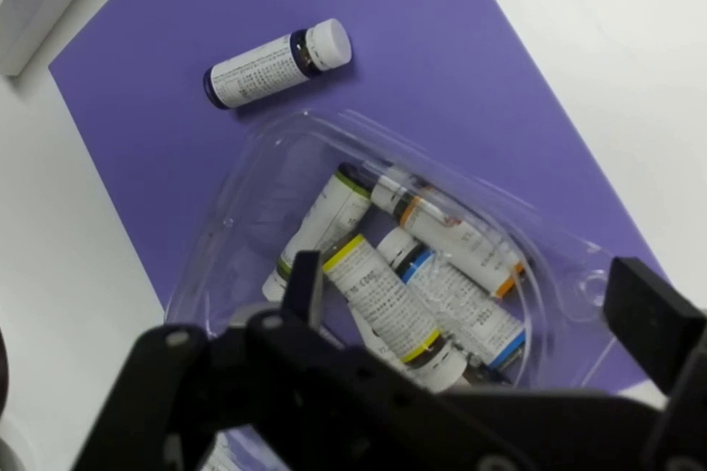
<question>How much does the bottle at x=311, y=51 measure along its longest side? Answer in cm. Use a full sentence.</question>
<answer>A ruler laid along the bottle at x=311, y=51 would read about 8.3cm.</answer>
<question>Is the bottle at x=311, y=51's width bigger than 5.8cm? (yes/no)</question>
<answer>No</answer>
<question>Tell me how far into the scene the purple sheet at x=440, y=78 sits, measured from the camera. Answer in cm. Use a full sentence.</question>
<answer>The purple sheet sits 25.8cm from the camera.</answer>
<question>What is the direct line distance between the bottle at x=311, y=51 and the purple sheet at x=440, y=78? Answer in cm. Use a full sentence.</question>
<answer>Measured point to point, the bottle at x=311, y=51 and the purple sheet at x=440, y=78 are 6.5cm apart.</answer>
